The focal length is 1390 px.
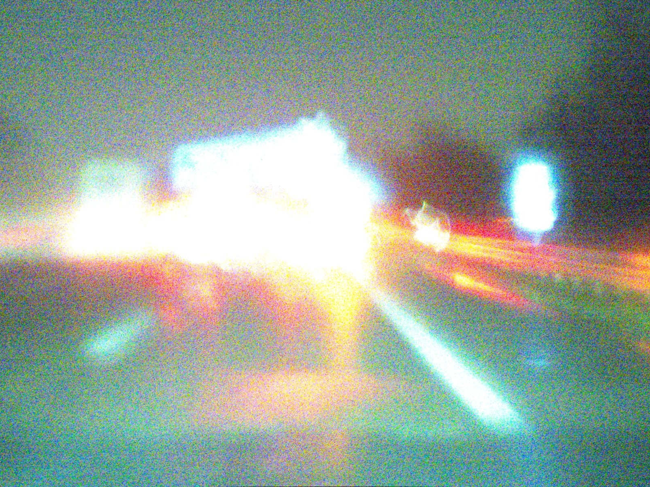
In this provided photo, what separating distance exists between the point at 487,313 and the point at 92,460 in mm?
31085

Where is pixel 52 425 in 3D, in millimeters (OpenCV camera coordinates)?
(-1981, 1317, 10125)

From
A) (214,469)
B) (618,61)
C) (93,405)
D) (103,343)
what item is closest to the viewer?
(214,469)

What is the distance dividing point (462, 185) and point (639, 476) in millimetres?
31512

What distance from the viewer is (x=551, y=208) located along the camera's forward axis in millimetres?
39031

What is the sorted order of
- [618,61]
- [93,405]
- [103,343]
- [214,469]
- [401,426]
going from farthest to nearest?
[618,61], [103,343], [93,405], [401,426], [214,469]

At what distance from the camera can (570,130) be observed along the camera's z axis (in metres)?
38.9

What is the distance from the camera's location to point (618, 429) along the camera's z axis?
10177mm

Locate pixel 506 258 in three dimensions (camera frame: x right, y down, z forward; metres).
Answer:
(5.10, 0.42, 39.19)

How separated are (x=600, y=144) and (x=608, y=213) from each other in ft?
6.33

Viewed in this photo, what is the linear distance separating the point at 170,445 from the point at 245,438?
52cm

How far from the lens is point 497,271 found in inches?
1545

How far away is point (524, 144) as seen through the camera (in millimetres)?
38855

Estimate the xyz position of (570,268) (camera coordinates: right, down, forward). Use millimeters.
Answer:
(6865, 683, 38932)

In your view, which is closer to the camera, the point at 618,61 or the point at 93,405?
the point at 93,405

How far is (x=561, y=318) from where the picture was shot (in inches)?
1535

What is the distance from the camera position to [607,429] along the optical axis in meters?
10.3

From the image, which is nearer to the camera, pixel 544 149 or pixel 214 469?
pixel 214 469

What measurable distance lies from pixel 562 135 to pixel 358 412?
95.4 ft

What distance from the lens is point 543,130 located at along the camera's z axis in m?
38.9

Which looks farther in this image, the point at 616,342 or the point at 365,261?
the point at 616,342

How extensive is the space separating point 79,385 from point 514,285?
27198 mm

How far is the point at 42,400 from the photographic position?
37.9 feet
